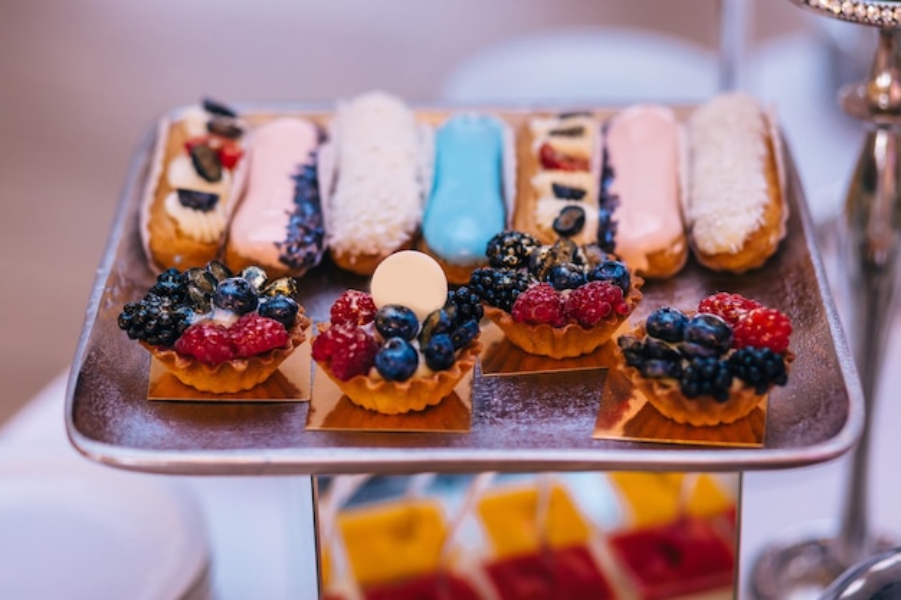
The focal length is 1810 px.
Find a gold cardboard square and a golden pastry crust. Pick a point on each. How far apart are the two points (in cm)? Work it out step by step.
Gold cardboard square: at (372, 420), depth ≈ 65.7 cm
Golden pastry crust: at (693, 406), depth ≈ 64.1 cm
Difference in the image plane ≈ 11.4 cm
Depth difference = 65.7 − 64.1 = 1.6 cm
Straight-line distance = √(difference in the image plane² + depth difference²) = √(11.4² + 1.6²) = 11.5 cm
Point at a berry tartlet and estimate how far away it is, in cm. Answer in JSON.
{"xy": [218, 325], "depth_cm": 67.8}
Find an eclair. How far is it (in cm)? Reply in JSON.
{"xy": [374, 180], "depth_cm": 78.3}
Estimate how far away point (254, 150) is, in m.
0.820
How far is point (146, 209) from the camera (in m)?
0.781
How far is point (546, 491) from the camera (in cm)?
88.4
